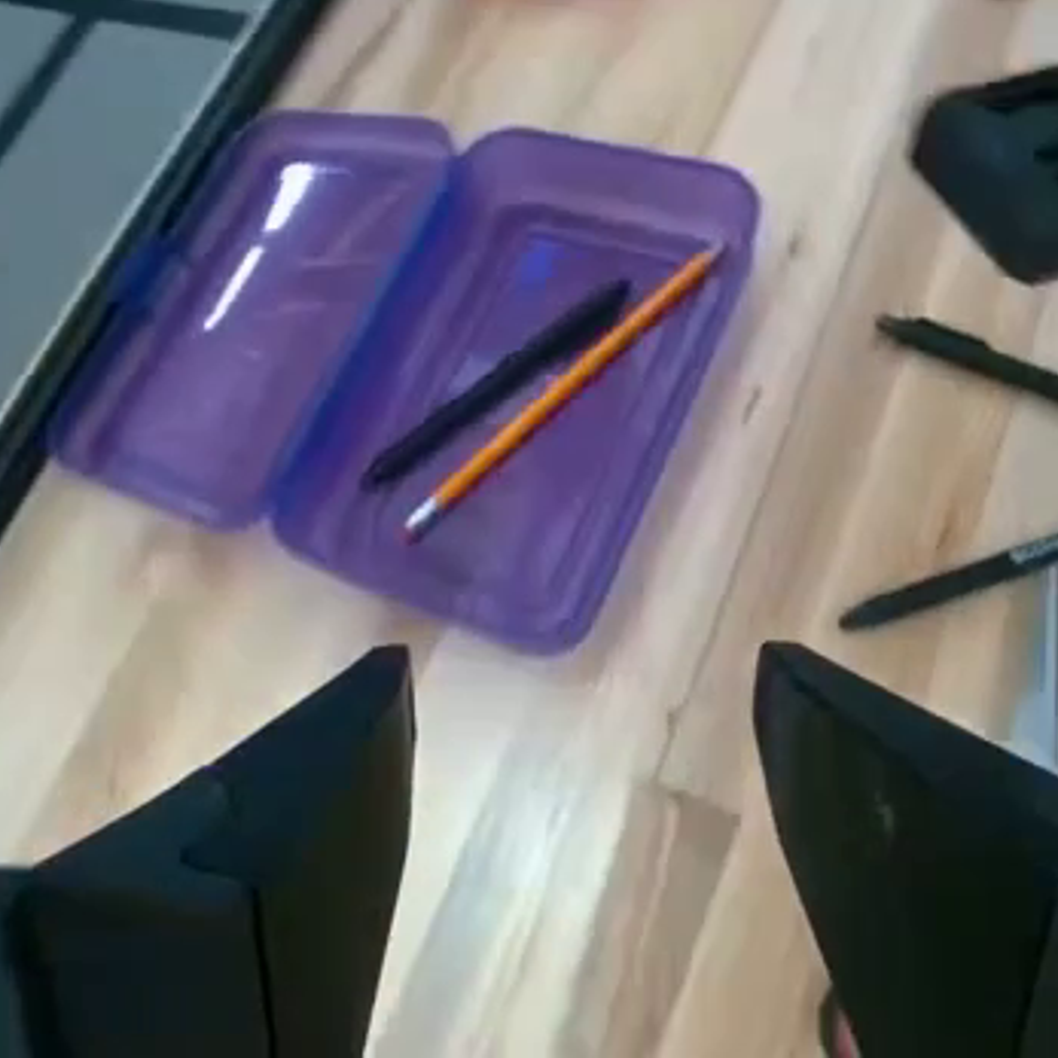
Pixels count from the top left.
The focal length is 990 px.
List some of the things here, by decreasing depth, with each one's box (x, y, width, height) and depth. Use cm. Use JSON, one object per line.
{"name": "purple plastic pencil case", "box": [52, 113, 707, 539], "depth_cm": 47.2}
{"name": "black pen", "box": [363, 281, 268, 207], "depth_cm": 42.8}
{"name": "orange pencil", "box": [402, 247, 321, 293], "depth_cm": 41.0}

